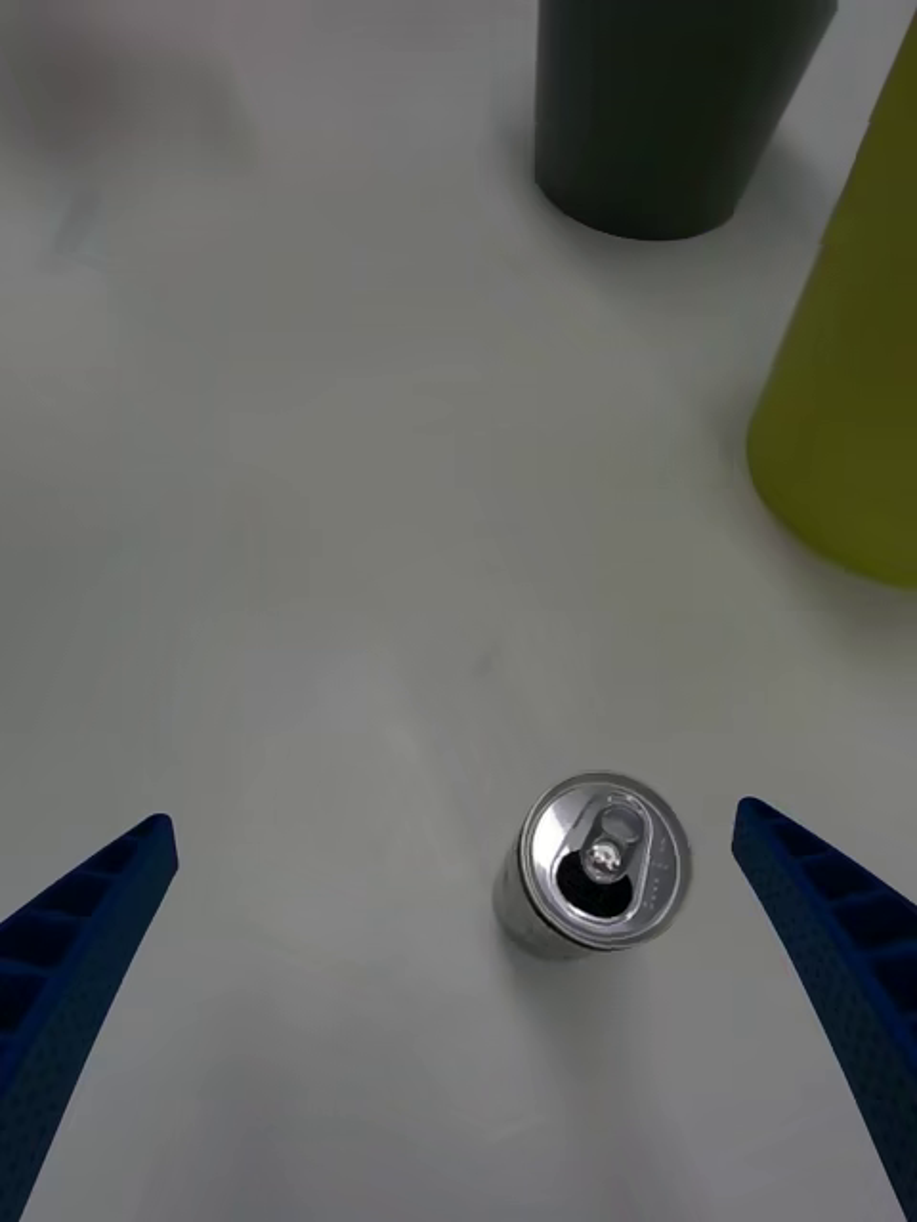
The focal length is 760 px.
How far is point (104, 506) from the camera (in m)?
0.384
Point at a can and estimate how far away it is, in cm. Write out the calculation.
Pixel: (583, 863)
Edges: (520, 832), (675, 915)
Apparent size = √((675 − 520)² + (915 − 832)²) = 176 px
Physical size ≈ 5.1 cm
Distance from the camera = focal length × physical size / apparent size = 760 × 5.1 / 176 = 22.0 cm
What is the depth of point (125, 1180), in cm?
25.6
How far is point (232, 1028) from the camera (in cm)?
27.9
